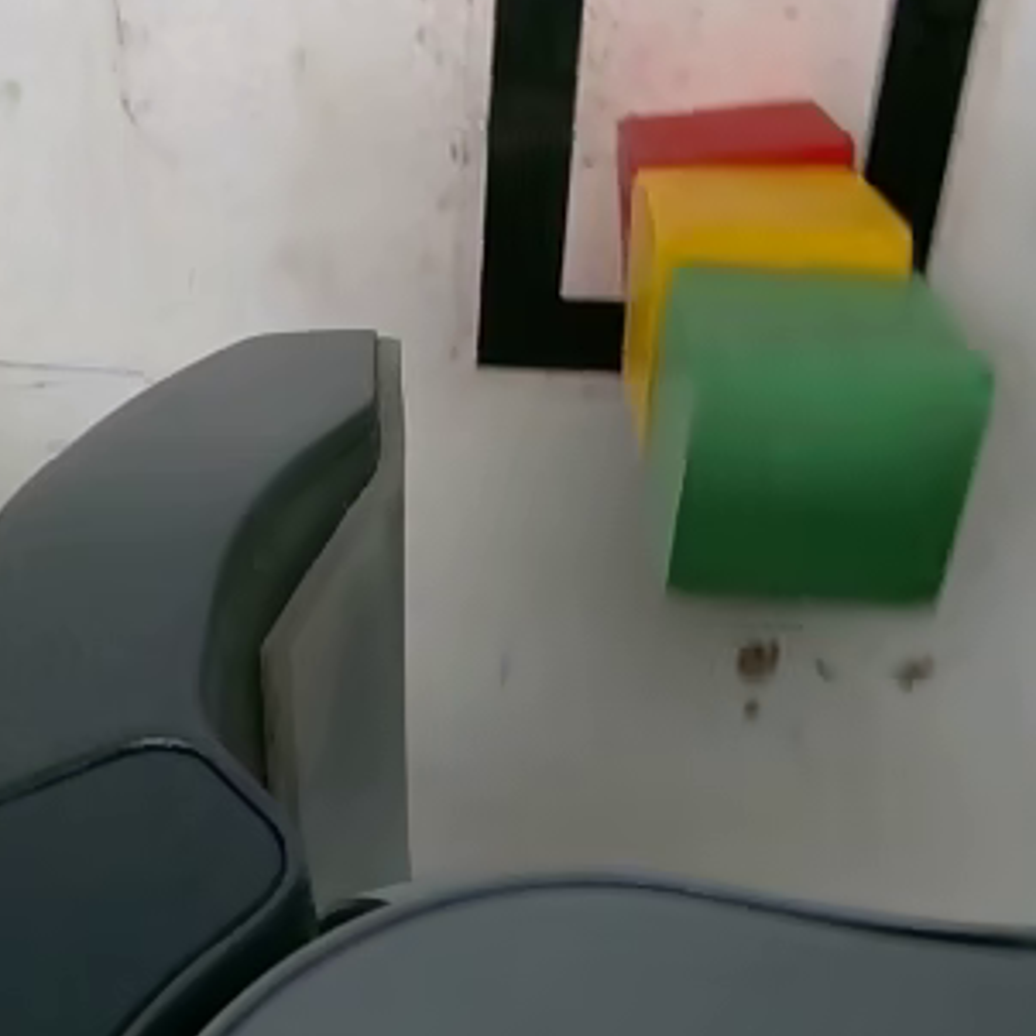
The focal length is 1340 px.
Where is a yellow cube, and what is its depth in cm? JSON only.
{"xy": [694, 214], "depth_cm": 22.3}
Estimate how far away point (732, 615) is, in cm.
33.1
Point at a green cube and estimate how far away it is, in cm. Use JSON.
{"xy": [818, 396], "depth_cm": 18.4}
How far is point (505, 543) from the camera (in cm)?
32.6
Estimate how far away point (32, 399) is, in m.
0.32
